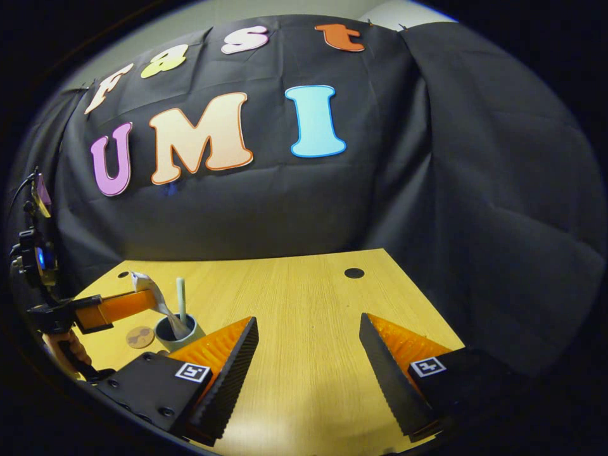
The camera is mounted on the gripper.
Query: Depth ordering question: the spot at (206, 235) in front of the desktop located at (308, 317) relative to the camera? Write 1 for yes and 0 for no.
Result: 0
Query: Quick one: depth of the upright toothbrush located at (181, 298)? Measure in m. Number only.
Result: 0.261
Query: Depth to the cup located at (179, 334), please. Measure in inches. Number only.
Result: 8.4
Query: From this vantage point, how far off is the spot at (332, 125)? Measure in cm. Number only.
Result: 57.1
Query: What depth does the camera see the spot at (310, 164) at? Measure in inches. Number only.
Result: 23.8
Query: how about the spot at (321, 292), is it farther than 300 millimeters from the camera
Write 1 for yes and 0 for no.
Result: 1
